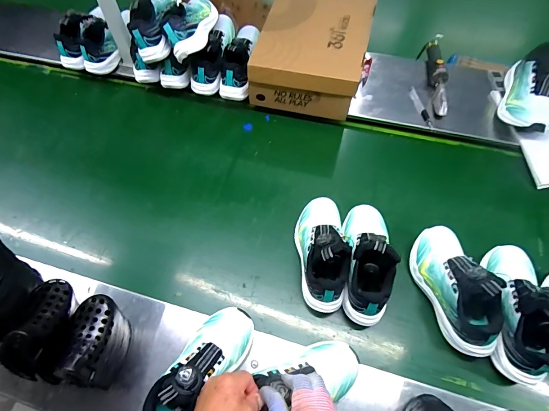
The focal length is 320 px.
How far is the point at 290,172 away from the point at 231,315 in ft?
1.27

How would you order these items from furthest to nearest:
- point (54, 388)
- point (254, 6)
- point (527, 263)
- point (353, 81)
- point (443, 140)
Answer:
point (254, 6) → point (443, 140) → point (353, 81) → point (527, 263) → point (54, 388)

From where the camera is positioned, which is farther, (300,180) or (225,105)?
(225,105)

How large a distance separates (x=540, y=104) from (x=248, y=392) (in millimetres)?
842

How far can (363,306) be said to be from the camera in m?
0.57

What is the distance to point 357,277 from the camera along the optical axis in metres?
0.58

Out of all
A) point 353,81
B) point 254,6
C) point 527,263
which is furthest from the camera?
point 254,6

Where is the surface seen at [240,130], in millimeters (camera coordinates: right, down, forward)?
(-91, -193, 860)

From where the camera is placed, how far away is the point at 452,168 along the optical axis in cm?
79.5

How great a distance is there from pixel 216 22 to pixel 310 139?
0.38 metres

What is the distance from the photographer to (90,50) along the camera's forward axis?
859mm

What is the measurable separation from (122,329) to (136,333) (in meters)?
0.06

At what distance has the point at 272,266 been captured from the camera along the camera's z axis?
67.4 centimetres

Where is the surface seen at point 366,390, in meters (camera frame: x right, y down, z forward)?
(0.156, 0.317, 0.547)

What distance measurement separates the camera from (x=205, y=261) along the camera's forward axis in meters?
0.68

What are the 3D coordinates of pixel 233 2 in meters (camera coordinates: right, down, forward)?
(-0.196, -0.946, 1.574)

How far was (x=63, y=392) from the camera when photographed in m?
0.51

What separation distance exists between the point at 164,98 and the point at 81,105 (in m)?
0.23

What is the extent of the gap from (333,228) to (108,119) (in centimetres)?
66.2

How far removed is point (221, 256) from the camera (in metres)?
0.68

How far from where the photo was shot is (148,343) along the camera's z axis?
56.8 cm

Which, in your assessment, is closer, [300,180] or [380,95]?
[300,180]
